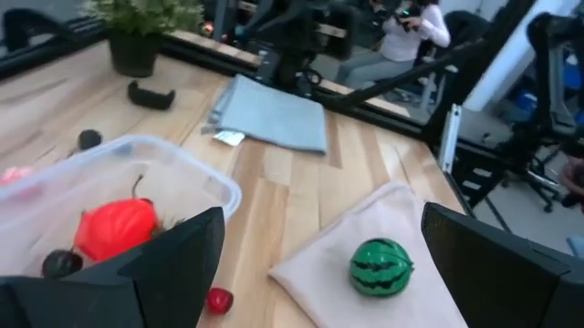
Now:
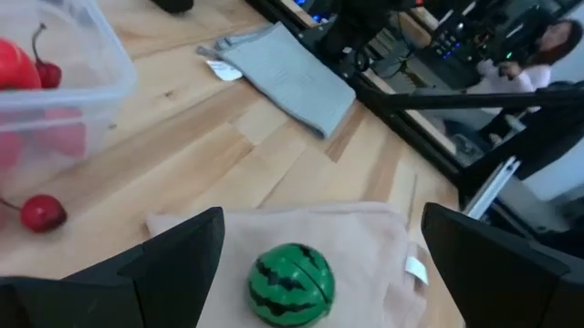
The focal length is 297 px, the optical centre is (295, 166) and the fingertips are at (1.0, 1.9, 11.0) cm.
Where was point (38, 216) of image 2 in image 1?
[219, 303]
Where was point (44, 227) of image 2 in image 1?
[224, 309]
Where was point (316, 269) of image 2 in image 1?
[391, 248]
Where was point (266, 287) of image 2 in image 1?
[372, 275]
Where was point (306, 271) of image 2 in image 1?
[387, 252]
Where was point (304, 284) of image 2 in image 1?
[393, 261]
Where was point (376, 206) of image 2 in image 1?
[386, 187]
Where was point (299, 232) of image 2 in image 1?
[356, 232]
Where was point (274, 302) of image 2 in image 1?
[382, 282]
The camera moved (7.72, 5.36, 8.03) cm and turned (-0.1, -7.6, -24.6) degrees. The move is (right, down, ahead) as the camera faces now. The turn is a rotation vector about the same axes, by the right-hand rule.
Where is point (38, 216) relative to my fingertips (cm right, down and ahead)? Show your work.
Match in image 1: (219, 303)
Lens distortion: small
Without the rotation = (219, 303) rotated by (0.1, 7.6, 24.6) degrees = (211, 263)
Parallax in x = 211 − 38 = 173 px
Pixels from centre = 211 − 295 = -84 px
Depth = (focal length × move right − pixels from centre × move ahead) ÷ parallax = (297 × 7.72 − (-84) × 8.03) ÷ 173 = (2292.84 − (-674.52)) ÷ 173 = 2967.36 ÷ 173 = 17.2 cm
Right of the camera ≈ -15.1 cm
Down from the camera ≈ 2.9 cm
Offset = (right, down, depth) − fingertips = (-15.1, 2.9, 17.2) − (1.0, 1.9, 11.0) = (-16.1, 1.0, 6.2) cm
Between the fingers? no
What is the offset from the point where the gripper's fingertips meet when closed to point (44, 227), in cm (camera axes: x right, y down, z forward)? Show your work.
Match in image 1: (224, 309)
Lens distortion: small
Without the rotation = (224, 309) rotated by (0.1, 7.6, 24.6) degrees = (213, 271)
Parallax in x = 213 − 44 = 169 px
Pixels from centre = 213 − 295 = -82 px
Depth = (focal length × move right − pixels from centre × move ahead) ÷ parallax = (297 × 7.72 − (-82) × 8.03) ÷ 169 = (2292.84 − (-658.46)) ÷ 169 = 2951.3 ÷ 169 = 17.5 cm
Right of the camera ≈ -15.0 cm
Down from the camera ≈ 3.6 cm
Offset = (right, down, depth) − fingertips = (-15.0, 3.6, 17.5) − (1.0, 1.9, 11.0) = (-16.0, 1.7, 6.5) cm
Between the fingers? no
